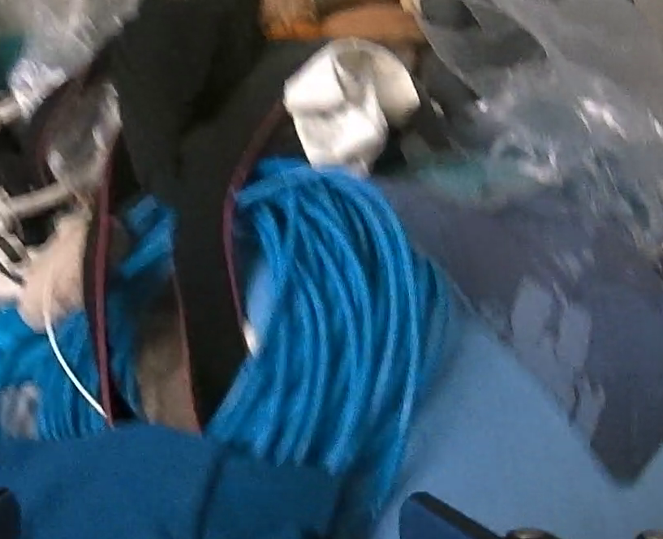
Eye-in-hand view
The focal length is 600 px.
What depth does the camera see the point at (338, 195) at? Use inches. 14.0 in.
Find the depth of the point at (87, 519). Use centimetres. 26.3 cm.
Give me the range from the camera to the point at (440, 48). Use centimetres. 68.2 cm.
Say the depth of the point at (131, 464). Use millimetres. 269 mm.
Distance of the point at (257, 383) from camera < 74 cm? Yes.
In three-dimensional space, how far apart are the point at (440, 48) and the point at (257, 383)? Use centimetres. 52.9 cm.
